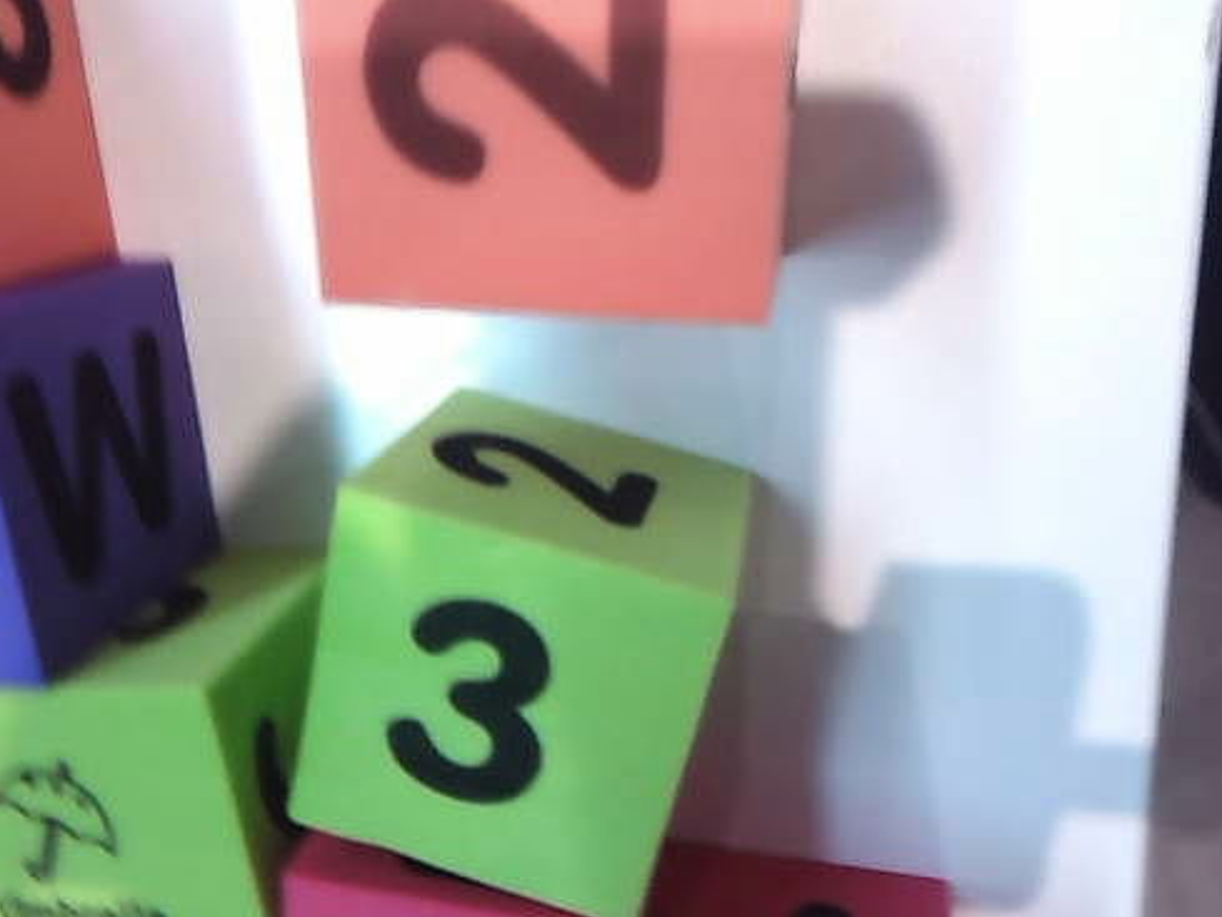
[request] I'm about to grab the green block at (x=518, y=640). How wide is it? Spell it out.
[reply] five centimetres
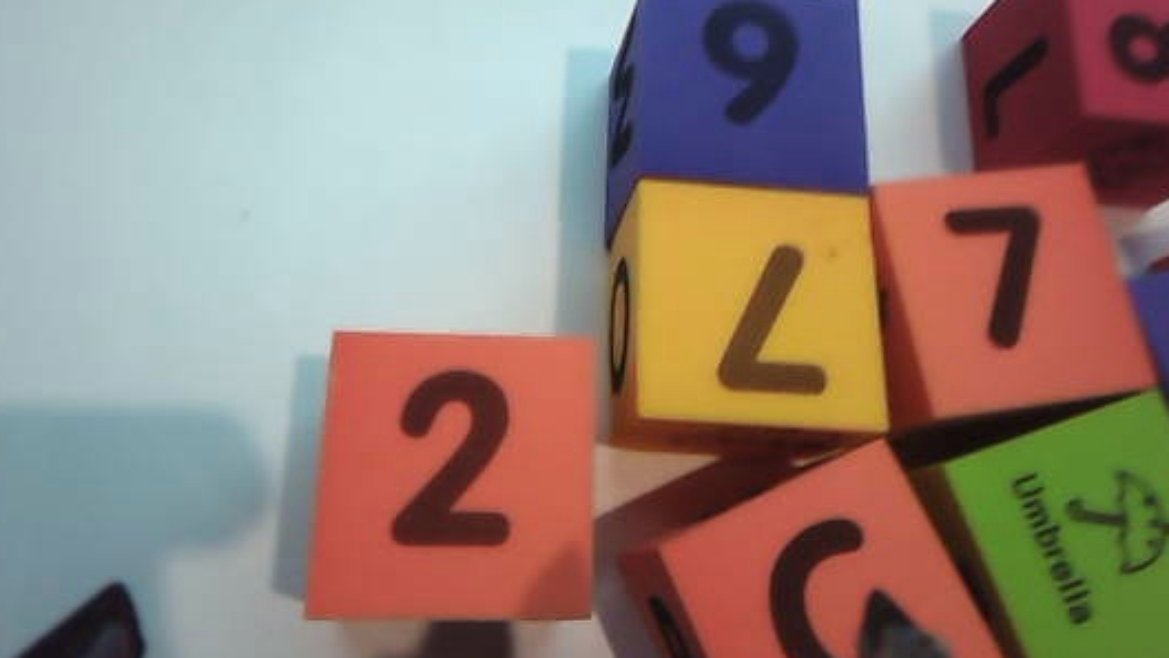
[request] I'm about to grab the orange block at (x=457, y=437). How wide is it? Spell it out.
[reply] five centimetres
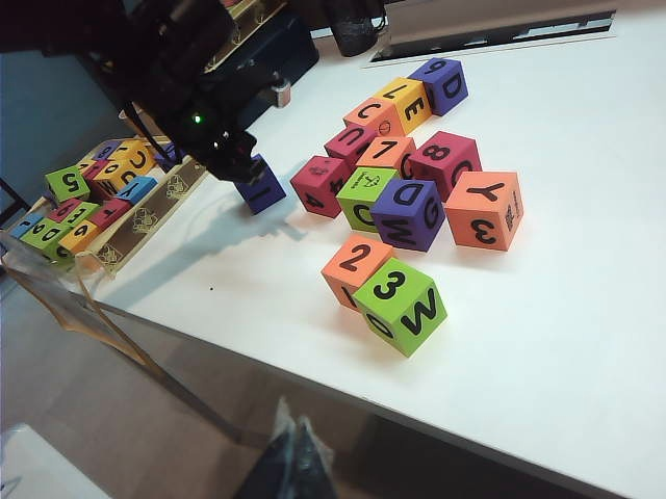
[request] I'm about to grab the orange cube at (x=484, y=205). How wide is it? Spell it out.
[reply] seven centimetres
